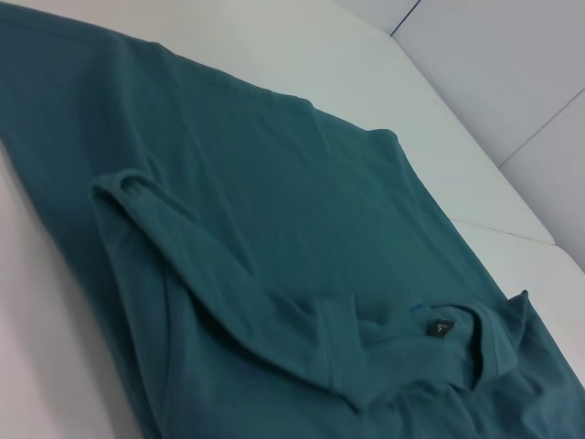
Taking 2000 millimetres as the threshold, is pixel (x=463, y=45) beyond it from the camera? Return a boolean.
False
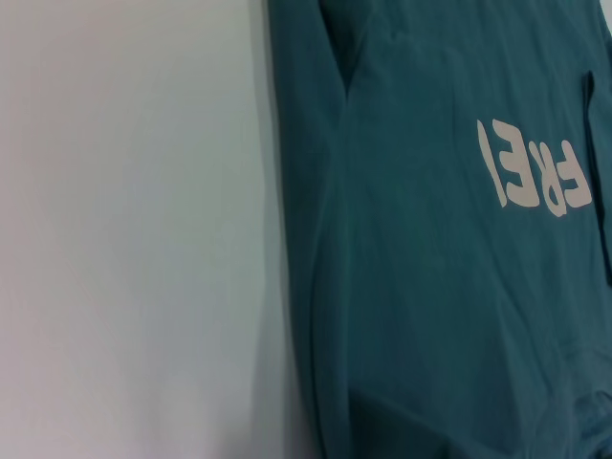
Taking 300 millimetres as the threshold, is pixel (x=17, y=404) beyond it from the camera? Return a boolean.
False
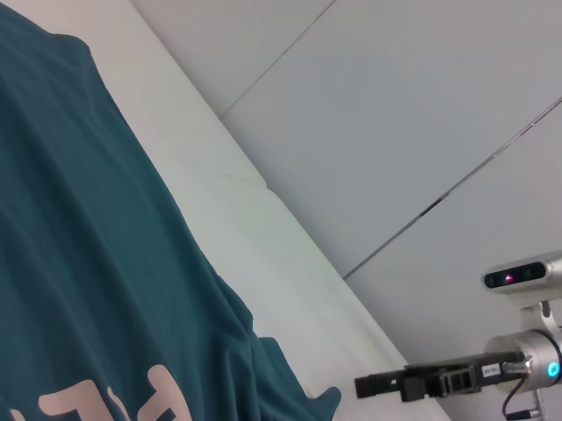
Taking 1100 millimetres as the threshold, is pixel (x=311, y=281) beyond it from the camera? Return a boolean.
False
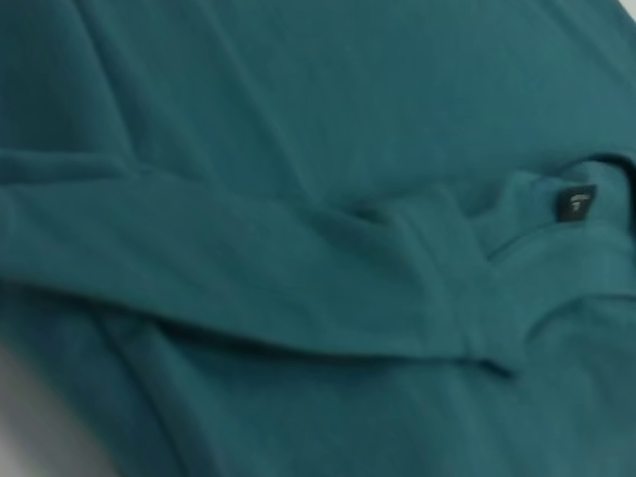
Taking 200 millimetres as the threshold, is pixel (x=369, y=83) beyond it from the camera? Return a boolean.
True
